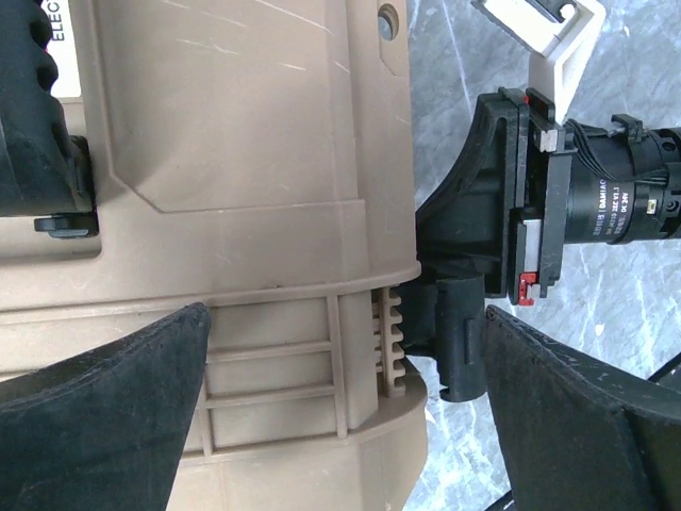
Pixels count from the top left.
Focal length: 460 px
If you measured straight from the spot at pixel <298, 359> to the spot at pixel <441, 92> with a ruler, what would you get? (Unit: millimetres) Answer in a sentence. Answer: I get 290 mm.
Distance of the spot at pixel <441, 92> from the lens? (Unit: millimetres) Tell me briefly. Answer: Roughly 374 mm from the viewpoint.
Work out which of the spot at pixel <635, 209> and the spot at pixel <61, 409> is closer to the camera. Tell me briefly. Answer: the spot at pixel <61, 409>
